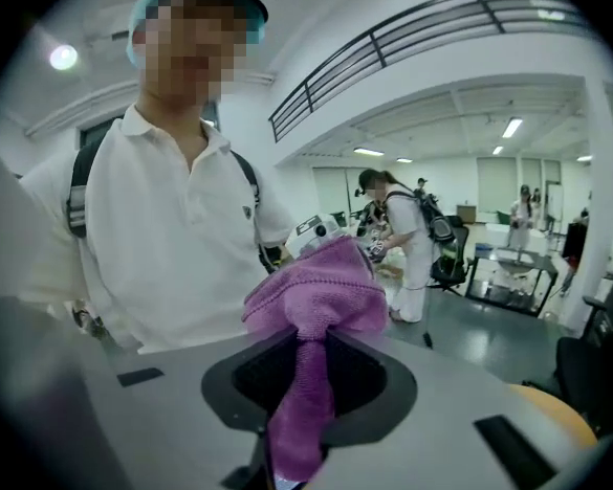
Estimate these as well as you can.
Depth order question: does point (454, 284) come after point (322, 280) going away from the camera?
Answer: yes
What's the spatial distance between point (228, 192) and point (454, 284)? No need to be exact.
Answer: 248 cm
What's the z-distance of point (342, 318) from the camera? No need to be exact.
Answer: 10 cm
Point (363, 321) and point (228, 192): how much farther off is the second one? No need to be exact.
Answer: 18 cm
